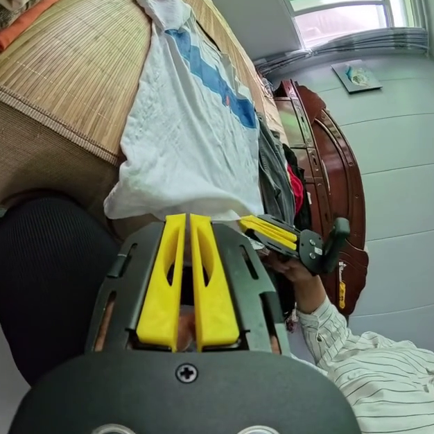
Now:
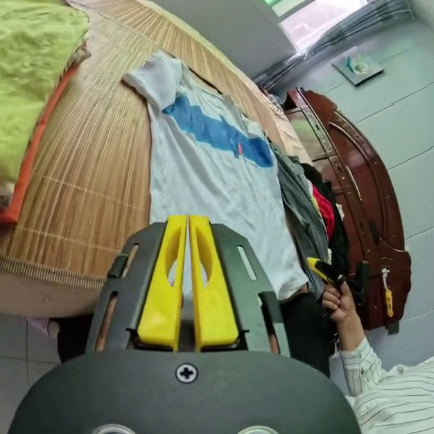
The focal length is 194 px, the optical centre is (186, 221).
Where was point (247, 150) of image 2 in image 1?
[233, 106]
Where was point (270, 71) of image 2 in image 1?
[269, 58]
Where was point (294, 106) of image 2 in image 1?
[284, 95]
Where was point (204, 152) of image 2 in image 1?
[196, 83]
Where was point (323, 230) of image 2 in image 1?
[292, 201]
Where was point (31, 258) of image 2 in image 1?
[2, 80]
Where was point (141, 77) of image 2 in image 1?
[152, 3]
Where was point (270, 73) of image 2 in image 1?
[269, 60]
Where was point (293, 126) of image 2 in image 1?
[279, 112]
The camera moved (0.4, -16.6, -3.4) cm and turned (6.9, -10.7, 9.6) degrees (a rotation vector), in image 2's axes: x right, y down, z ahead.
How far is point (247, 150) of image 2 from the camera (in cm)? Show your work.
Match in image 1: (233, 106)
Lens distortion: too large to triangulate
Depth ≈ 91.4 cm
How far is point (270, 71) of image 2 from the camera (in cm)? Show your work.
Match in image 1: (269, 58)
Lens distortion: too large to triangulate
Depth ≈ 253.0 cm
